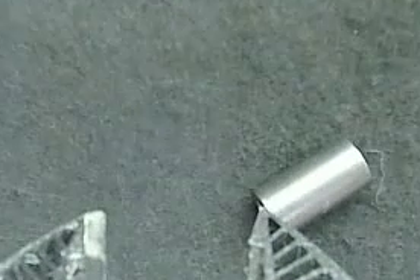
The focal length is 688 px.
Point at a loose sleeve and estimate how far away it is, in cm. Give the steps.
Pixel: (310, 183)
Edges: (302, 163), (327, 210)
Size in the image = √((327 - 302)² + (210 - 163)²) = 53 px
True size ≈ 1.6 cm
Depth = focal length · true size / size in the image = 688 · 1.6 / 53 = 20.8 cm
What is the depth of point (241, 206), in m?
0.218
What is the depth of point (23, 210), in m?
0.209
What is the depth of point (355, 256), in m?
0.223
